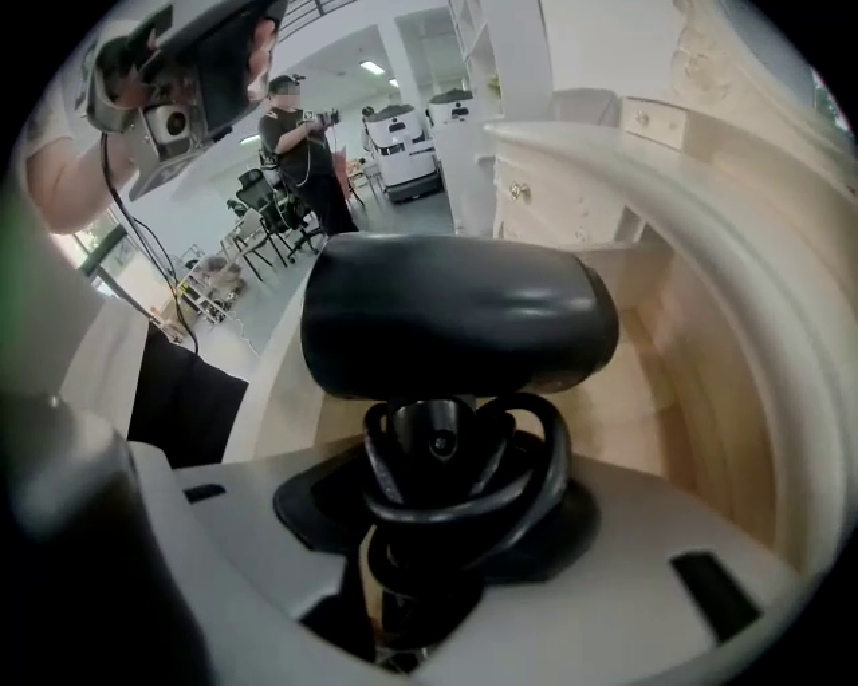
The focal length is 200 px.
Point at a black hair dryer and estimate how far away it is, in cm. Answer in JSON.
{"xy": [455, 314], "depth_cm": 6.6}
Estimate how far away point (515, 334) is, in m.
0.068
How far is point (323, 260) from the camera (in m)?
0.069
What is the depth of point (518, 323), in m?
0.067
